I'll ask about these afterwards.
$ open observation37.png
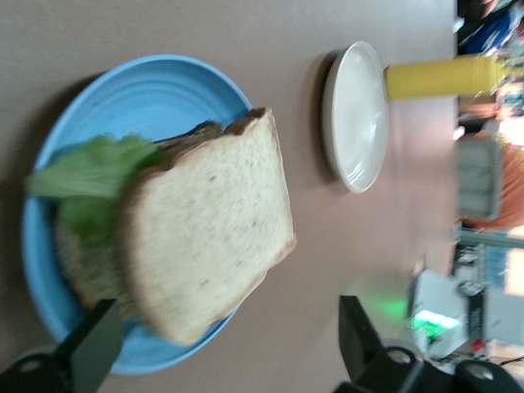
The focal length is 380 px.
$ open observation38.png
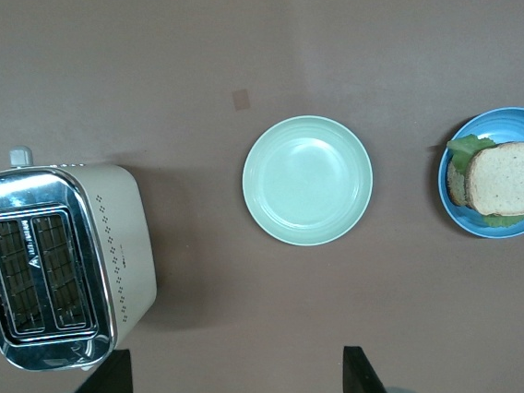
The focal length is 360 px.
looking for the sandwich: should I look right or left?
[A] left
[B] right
B
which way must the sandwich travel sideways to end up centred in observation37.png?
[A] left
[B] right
B
